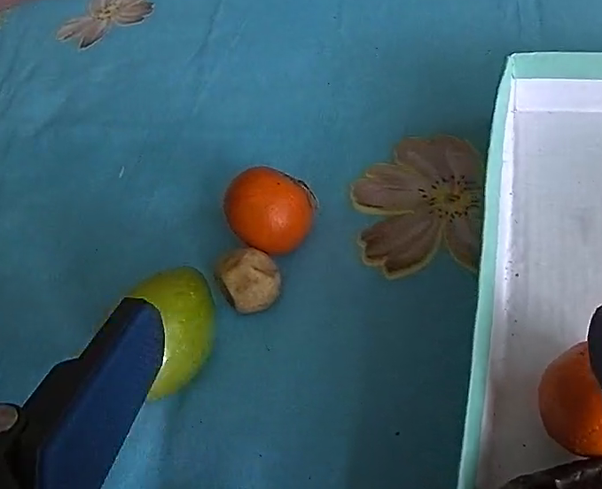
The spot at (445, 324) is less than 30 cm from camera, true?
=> Yes.
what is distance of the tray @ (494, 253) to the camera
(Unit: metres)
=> I'd say 0.159 m.
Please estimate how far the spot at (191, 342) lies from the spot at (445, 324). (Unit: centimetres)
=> Around 8.8 cm, point to point.
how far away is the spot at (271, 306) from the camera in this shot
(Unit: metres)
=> About 0.207 m from the camera.
